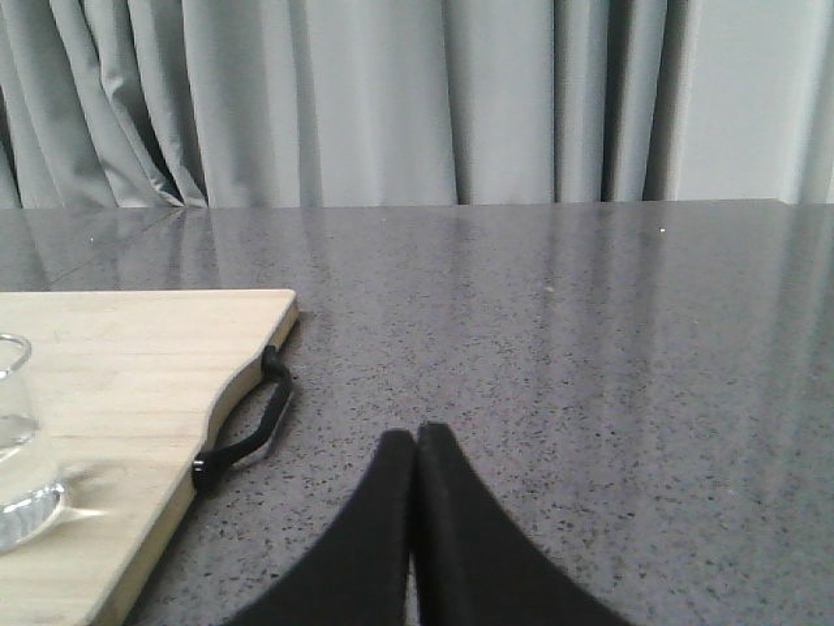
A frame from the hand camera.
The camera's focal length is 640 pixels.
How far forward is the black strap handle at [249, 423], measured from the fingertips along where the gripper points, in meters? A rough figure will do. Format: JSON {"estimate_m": 0.18}
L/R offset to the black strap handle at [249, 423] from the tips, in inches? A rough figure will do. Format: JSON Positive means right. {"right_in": -3}
